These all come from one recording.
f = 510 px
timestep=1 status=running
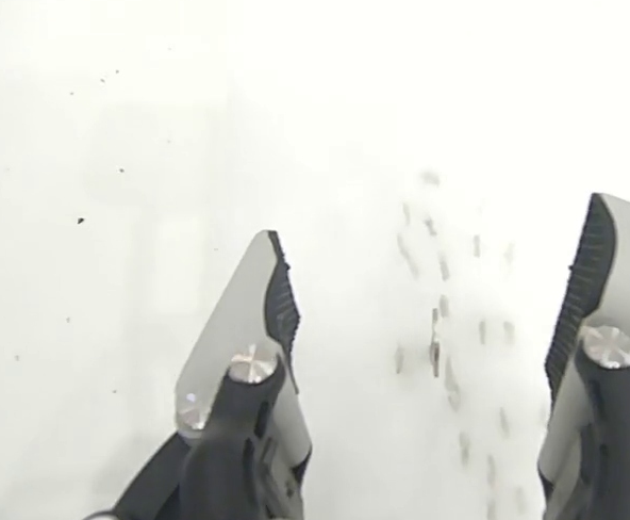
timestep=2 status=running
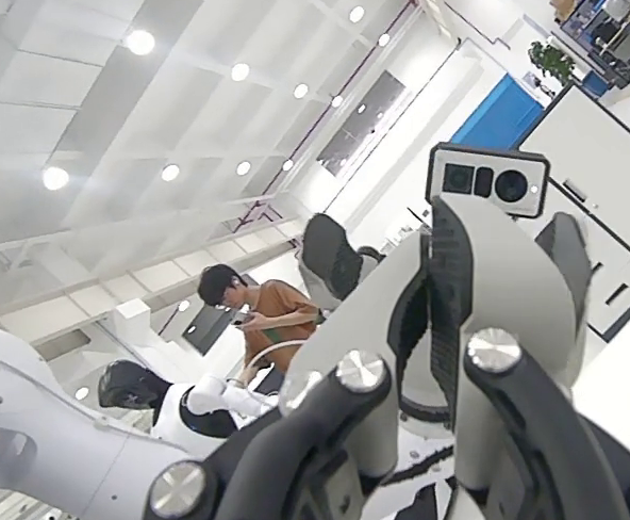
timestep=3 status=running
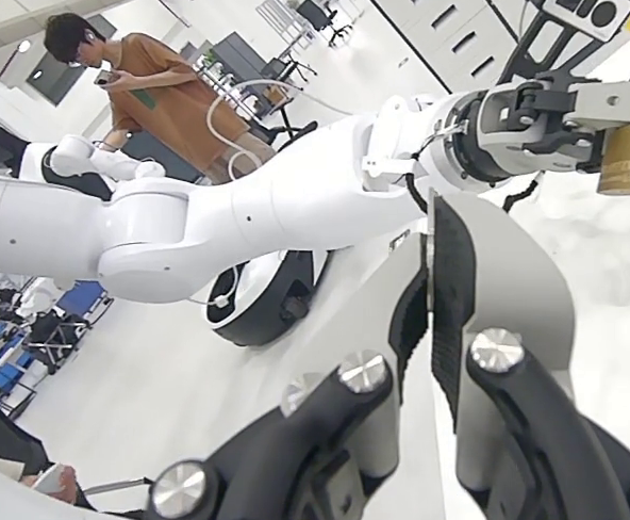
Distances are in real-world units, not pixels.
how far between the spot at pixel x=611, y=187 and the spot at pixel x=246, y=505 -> 9.4 in
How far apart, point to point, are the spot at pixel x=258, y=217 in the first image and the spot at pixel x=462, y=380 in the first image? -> 3.6 in
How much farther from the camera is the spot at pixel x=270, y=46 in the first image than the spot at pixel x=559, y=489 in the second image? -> 5.9 in
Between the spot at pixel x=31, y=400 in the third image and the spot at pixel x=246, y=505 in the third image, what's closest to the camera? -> the spot at pixel x=246, y=505 in the third image
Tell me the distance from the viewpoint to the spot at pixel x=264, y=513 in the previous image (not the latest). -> 2.8 in
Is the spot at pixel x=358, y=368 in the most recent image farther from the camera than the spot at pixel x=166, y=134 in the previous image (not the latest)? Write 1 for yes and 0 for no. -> 0
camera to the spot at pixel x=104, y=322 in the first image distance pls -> 7.1 in
